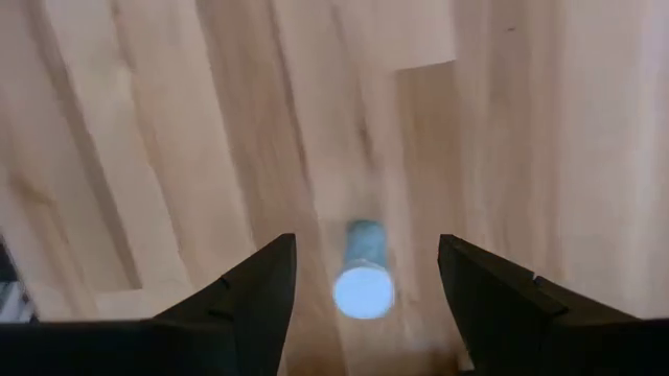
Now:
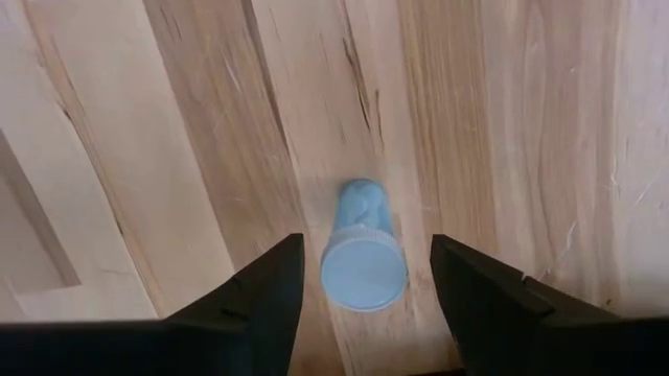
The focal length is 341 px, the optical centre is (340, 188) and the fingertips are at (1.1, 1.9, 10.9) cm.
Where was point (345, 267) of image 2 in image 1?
[351, 288]
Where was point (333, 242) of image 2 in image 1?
[343, 269]
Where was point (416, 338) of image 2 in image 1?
[406, 348]
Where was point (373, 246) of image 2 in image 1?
[372, 273]
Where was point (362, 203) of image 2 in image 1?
[366, 239]
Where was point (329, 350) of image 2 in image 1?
[334, 353]
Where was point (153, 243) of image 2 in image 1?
[202, 259]
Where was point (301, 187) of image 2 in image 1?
[320, 226]
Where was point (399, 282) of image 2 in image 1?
[392, 301]
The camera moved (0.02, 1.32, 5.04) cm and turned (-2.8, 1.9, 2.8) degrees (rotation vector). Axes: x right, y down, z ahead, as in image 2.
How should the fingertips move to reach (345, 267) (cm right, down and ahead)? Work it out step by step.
Same point in image 1: (351, 288)
Lens distortion: small
Corrected for the turn = (351, 288) rotated by (2.8, -1.9, -2.8) degrees = (344, 270)
Shift in y = 270 − 267 = 3 px, too small to triangulate
Estimated depth ≈ 10.2 cm
Right of the camera = (x − centre x) × depth ÷ focal length = (345 − 340) × 10.2 ÷ 341 = 0.1 cm
Down from the camera = (y − centre y) × depth ÷ focal length = (267 − 188) × 10.2 ÷ 341 = 2.4 cm
From the fingertips = (right, down, depth) − fingertips = (0.1, 2.4, 10.2) − (1.1, 1.9, 10.9) = (-1.0, 0.5, -0.7) cm
Between the fingers? yes
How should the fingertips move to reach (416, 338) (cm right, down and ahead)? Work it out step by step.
Same point in image 1: (406, 348)
Lens distortion: small
Corrected for the turn = (406, 348) rotated by (2.8, -1.9, -2.8) degrees = (400, 324)
Shift in x = 400 − 416 = -16 px
Pixels from centre = 400 − 340 = 60 px
Depth = (focal length × move right − pixels from centre × move ahead) ÷ shift = (341 × 0.02 − 60 × 5.04) ÷ (-16) = (6.82 − 302.4) ÷ (-16) = -295.58 ÷ (-16) = 18.5 cm
Right of the camera = (x − centre x) × depth ÷ focal length = (416 − 340) × 18.5 ÷ 341 = 4.1 cm
Down from the camera = (y − centre y) × depth ÷ focal length = (338 − 188) × 18.5 ÷ 341 = 8.1 cm
From the fingertips = (right, down, depth) − fingertips = (4.1, 8.1, 18.5) − (1.1, 1.9, 10.9) = (3.0, 6.2, 7.6) cm
Between the fingers? no
